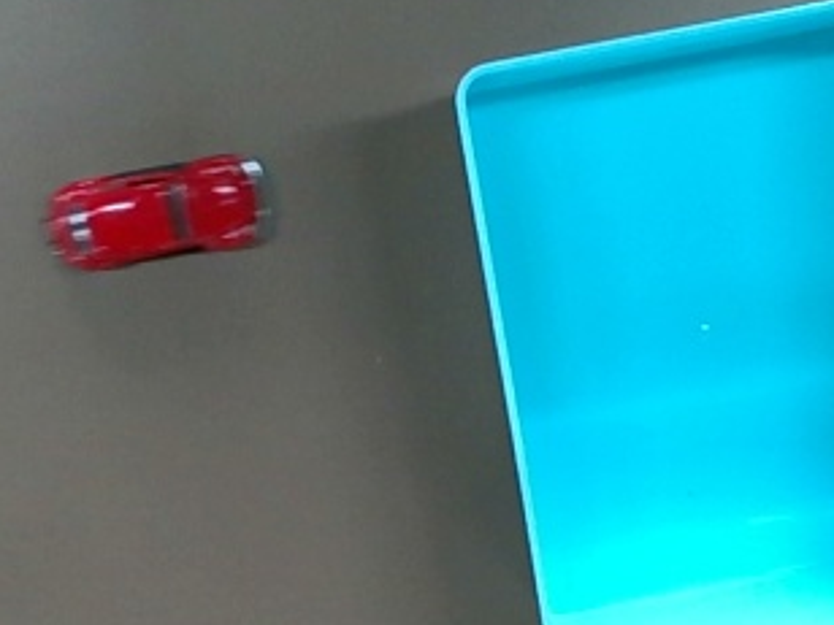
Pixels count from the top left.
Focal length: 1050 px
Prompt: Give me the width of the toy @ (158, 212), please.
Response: 3.9cm.

